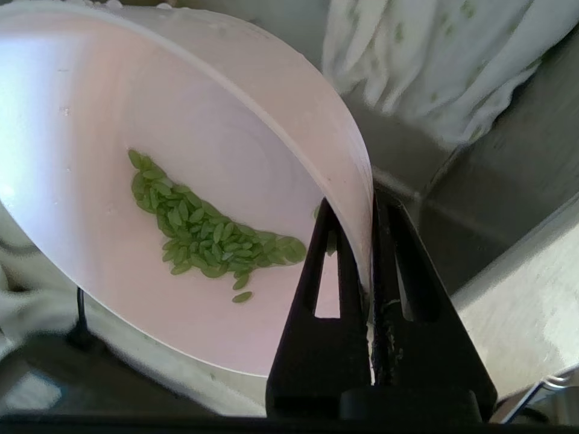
Q: between the spot at (x=474, y=106) and the spot at (x=574, y=160) which is further from camera
A: the spot at (x=474, y=106) B: the spot at (x=574, y=160)
A: A
Q: between the spot at (x=355, y=97) and the spot at (x=492, y=164) which is further from camera
A: the spot at (x=355, y=97) B: the spot at (x=492, y=164)
A: A
Q: between the spot at (x=517, y=85) and the spot at (x=571, y=354) which is further from camera
A: the spot at (x=517, y=85) B: the spot at (x=571, y=354)
A: A
Q: Distance of the spot at (x=517, y=85) relative to the spot at (x=571, y=354)?
A: 42 cm B: 23 cm
A: B
